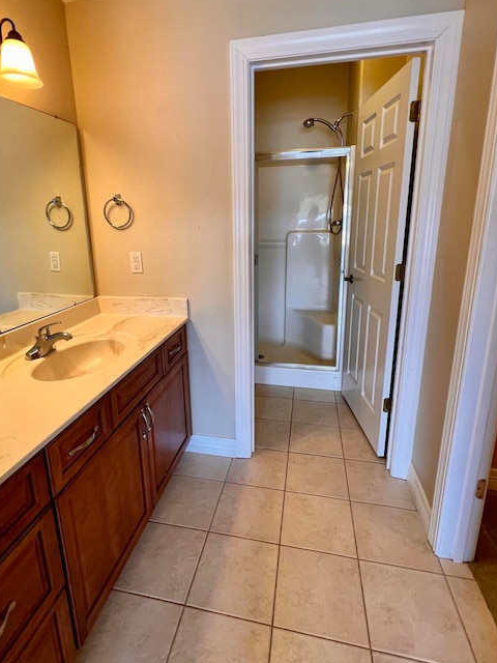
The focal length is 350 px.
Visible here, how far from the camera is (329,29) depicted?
4.54ft

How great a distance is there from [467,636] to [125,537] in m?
1.19

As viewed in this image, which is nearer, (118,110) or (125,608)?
(125,608)

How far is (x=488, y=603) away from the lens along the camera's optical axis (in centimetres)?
139

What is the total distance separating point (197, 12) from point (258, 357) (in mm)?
2307

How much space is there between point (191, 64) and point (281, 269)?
194cm

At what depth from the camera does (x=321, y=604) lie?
136cm

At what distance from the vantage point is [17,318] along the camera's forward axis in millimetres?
1414

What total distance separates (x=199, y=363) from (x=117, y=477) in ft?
2.67

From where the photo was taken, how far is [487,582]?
1463 millimetres

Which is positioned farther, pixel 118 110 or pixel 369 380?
pixel 369 380

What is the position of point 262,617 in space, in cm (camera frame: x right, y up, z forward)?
(4, -98, 131)

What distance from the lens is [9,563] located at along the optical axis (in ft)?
2.60

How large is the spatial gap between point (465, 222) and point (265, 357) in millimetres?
1953

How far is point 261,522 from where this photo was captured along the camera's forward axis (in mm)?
1683

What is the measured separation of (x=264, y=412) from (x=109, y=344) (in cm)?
131

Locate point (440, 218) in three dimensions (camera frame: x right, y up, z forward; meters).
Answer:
(0.82, 0.50, 1.54)

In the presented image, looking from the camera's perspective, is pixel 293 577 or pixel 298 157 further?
pixel 298 157

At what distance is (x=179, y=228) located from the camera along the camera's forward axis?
1.74 meters

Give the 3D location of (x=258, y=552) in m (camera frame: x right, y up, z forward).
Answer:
(0.03, -0.90, 1.54)

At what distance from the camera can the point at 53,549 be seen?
0.94 metres

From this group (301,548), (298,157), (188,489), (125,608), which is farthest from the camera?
(298,157)

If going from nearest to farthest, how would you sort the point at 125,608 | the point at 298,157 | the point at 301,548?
the point at 125,608
the point at 301,548
the point at 298,157
